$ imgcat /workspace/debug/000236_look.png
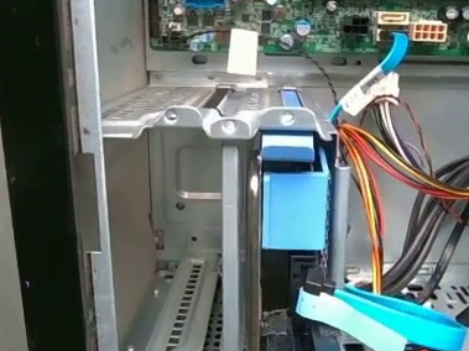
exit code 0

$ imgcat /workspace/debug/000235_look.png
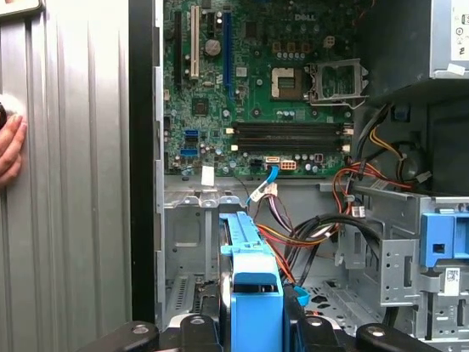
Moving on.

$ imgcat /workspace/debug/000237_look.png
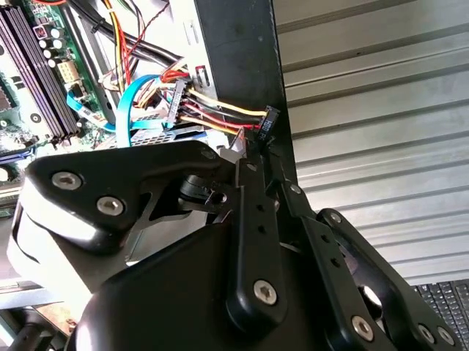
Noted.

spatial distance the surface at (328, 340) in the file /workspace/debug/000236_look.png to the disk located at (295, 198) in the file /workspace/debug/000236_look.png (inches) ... 2
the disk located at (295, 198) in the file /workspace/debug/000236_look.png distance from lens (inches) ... 6
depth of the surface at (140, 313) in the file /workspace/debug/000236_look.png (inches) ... 11
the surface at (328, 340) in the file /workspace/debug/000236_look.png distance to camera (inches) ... 6
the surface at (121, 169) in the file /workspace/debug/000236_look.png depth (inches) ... 10
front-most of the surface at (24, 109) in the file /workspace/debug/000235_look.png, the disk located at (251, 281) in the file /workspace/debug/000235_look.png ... disk located at (251, 281) in the file /workspace/debug/000235_look.png
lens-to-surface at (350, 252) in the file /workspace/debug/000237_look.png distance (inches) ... 4
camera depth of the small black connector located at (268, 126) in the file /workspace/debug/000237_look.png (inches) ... 6
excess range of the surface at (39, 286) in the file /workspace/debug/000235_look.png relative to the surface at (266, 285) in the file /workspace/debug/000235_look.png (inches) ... 12
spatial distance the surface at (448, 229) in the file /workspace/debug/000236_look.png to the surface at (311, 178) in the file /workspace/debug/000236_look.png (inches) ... 8
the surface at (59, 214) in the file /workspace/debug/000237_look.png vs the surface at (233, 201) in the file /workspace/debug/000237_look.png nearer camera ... surface at (59, 214) in the file /workspace/debug/000237_look.png
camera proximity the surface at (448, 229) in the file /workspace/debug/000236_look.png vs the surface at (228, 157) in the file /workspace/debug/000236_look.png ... surface at (228, 157) in the file /workspace/debug/000236_look.png
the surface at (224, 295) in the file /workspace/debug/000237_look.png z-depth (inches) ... 3
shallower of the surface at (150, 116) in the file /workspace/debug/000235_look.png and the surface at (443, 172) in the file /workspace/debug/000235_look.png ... surface at (150, 116) in the file /workspace/debug/000235_look.png
